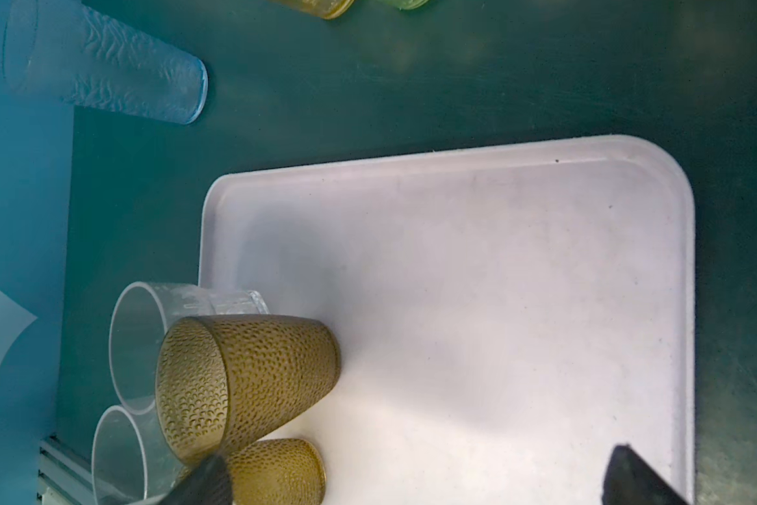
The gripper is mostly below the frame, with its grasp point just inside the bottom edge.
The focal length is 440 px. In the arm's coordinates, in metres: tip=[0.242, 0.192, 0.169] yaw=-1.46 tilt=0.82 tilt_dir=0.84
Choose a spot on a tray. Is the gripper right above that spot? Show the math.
Tray: at (492, 270)
Where the gripper would land: (579, 360)
Error right in the picture ≈ -0.045 m
Error up in the picture ≈ 0.043 m
Picture right, in the arm's axes = (cos(yaw), sin(yaw)) = (cos(-1.46), sin(-1.46)) = (0.111, -0.994)
Picture up, in the arm's axes = (-sin(yaw), cos(yaw)) = (0.994, 0.111)
Move = error right * picture right + error up * picture up = -0.045 * (0.111, -0.994) + 0.043 * (0.994, 0.111) = (0.038, 0.050) m
Goal = tip + move = (0.242, 0.192) + (0.038, 0.050) = (0.280, 0.242) m
Distance to move = sqrt(0.038^2 + 0.050^2) = 0.063 m
Lined up (within 0.02 m)? 0.063 >= 0.02, so no
